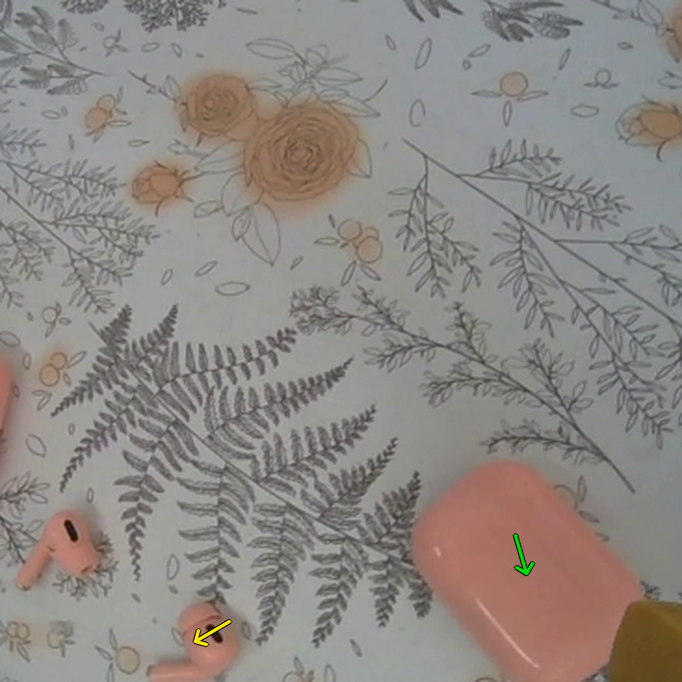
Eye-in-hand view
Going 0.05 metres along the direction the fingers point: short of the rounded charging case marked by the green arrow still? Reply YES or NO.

YES

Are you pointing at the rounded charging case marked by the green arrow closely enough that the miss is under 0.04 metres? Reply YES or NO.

NO

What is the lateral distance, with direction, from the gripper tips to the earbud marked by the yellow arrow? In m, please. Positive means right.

-0.014

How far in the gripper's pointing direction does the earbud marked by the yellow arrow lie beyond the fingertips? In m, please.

0.095

